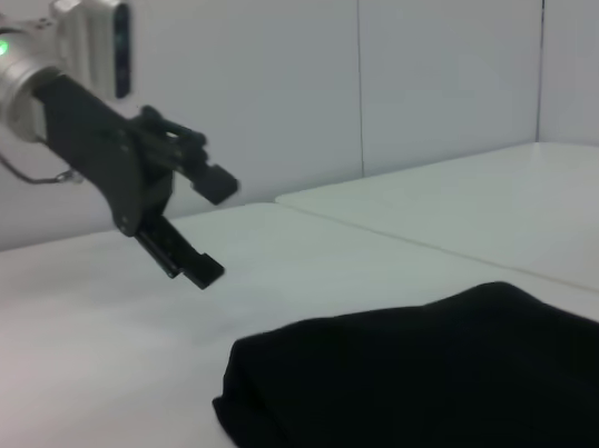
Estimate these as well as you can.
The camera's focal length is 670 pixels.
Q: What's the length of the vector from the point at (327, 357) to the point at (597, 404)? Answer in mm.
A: 153
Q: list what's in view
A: A robot arm with a two-finger gripper, a black cloth item, a white table and pale wall panels.
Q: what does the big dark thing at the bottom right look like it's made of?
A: It looks like soft fabric.
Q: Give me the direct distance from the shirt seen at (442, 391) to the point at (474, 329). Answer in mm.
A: 89
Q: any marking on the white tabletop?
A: a thin straight seam line
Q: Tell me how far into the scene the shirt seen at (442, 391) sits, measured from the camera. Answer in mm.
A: 374
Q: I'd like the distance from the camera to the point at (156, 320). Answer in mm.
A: 507
